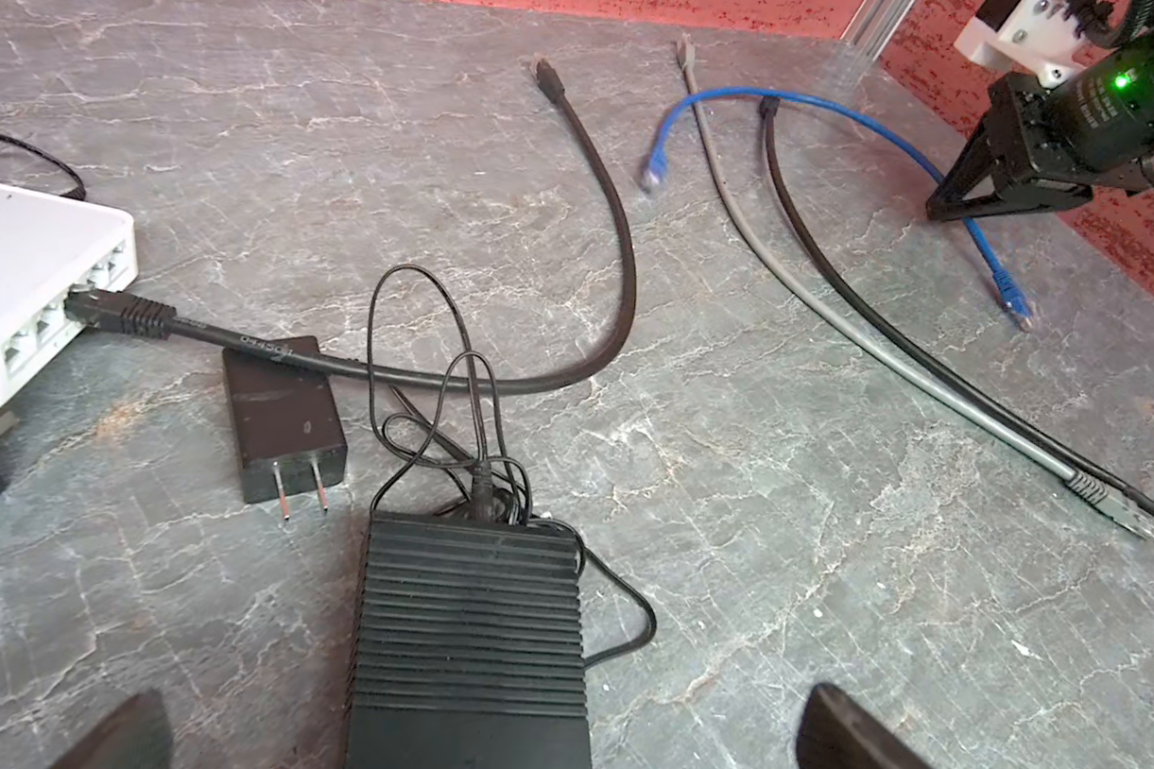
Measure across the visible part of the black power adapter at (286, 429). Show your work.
Actual size ~ 3.4 cm
Edges: (235, 436), (339, 422)
Size in pixels = sqrt((339 - 235)**2 + (436 - 422)**2) = 105 px
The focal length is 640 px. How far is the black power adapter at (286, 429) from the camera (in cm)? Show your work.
Distance = focal length * actual size / size in pixels = 640 * 3.4 / 105 = 20.7 cm
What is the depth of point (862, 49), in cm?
68.7
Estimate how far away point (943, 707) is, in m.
0.242
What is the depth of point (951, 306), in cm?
42.1
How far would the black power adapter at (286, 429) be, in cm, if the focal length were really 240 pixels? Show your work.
Distance = focal length * actual size / size in pixels = 240 * 3.4 / 105 = 7.8 cm
